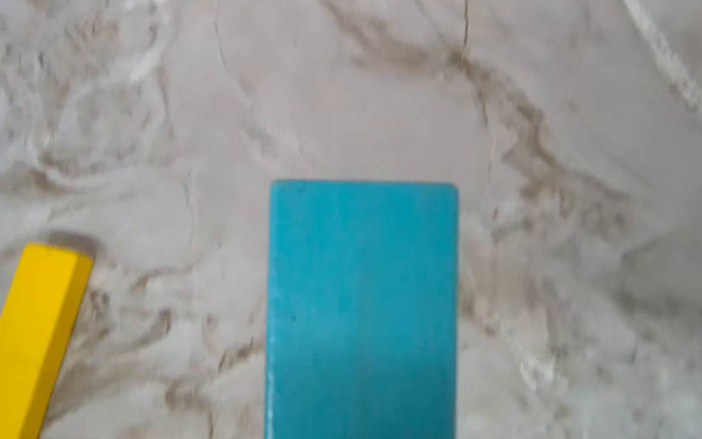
nearer to lens (point x=549, y=168 / point x=413, y=365)	point x=413, y=365
farther from camera (the teal bar at x=362, y=336 vs the counter at x=696, y=58)	the counter
depth reading for point x=48, y=109	314 mm
